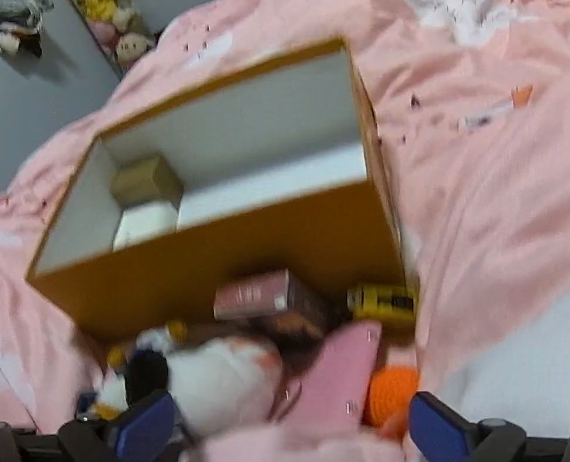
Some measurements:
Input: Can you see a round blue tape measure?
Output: No.
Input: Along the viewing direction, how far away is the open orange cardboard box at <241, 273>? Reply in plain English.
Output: Estimated at 29.7 cm.
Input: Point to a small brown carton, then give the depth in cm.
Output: <145, 179>, 42.6 cm
